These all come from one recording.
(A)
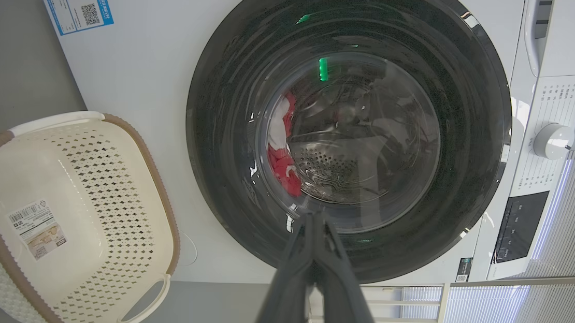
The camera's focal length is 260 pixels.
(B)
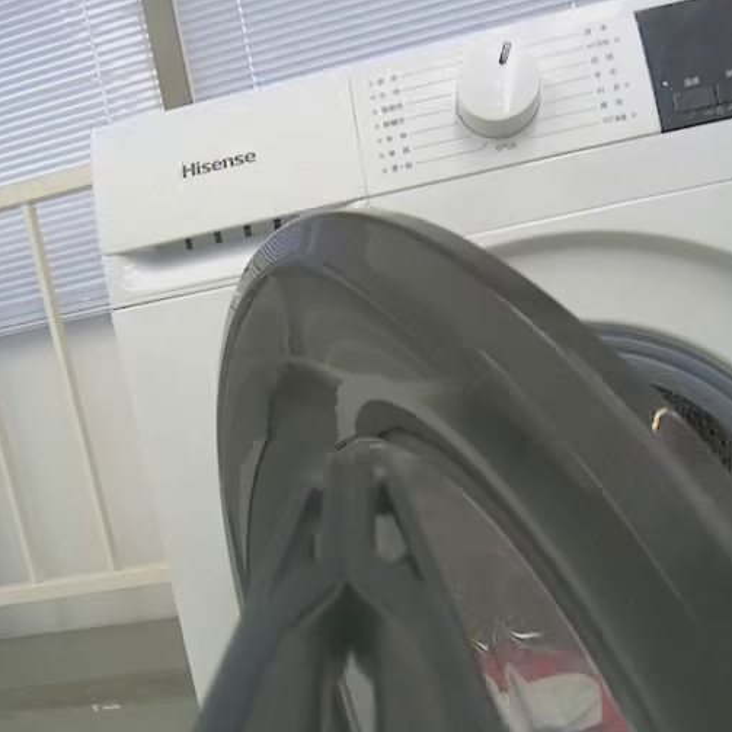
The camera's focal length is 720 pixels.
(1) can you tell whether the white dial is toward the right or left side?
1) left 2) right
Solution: 2
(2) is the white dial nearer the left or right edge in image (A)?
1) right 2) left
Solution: 1
